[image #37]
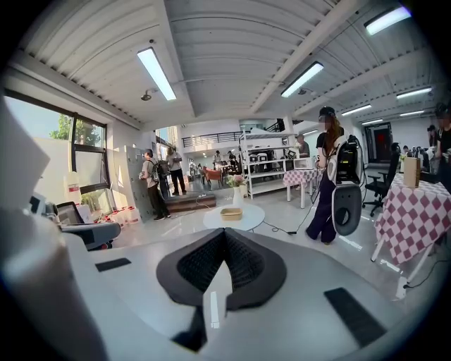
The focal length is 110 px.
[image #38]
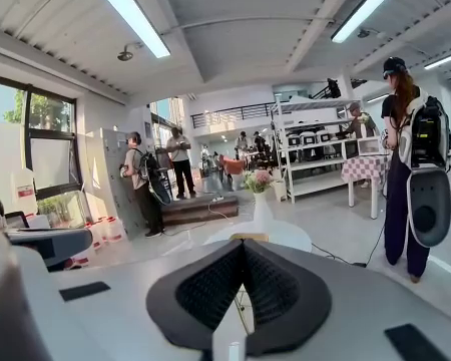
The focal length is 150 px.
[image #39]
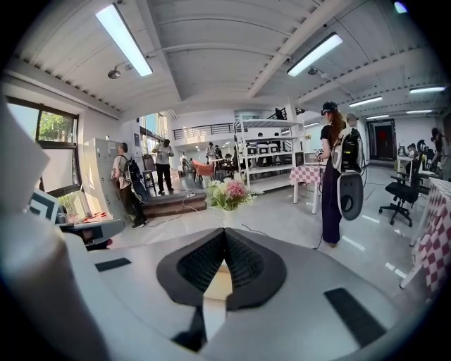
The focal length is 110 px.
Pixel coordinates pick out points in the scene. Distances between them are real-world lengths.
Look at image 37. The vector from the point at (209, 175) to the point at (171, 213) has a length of 6.3 ft.
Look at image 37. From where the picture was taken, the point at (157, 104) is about 6.8 ft away.
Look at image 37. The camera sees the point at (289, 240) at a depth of 3.8 ft.
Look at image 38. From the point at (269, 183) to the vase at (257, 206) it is 0.4 ft.
